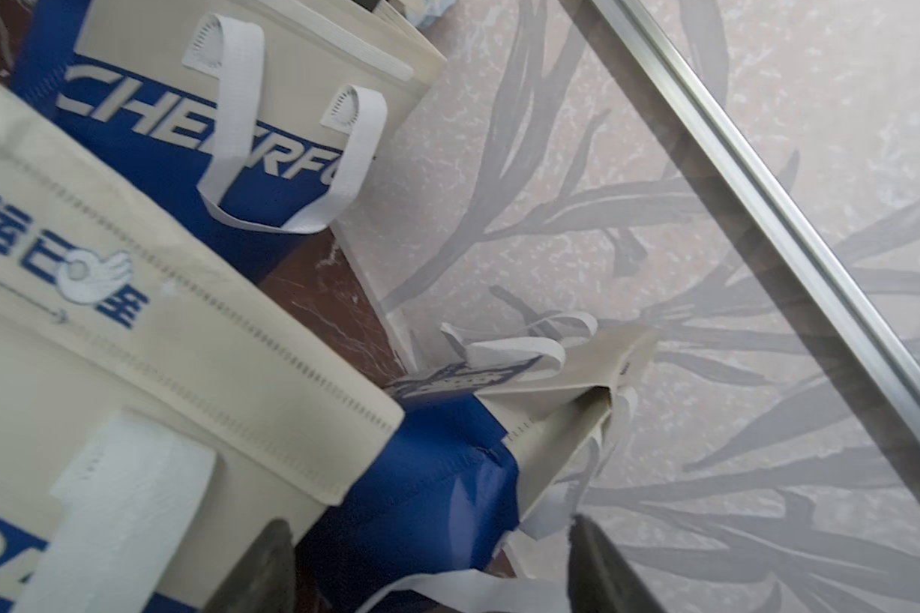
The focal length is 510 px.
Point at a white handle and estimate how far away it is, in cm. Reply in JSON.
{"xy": [132, 486], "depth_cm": 13.0}
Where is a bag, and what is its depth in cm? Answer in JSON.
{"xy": [227, 81], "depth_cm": 26.0}
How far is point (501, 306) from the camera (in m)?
0.573
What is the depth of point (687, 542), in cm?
49.6
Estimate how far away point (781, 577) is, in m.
0.458
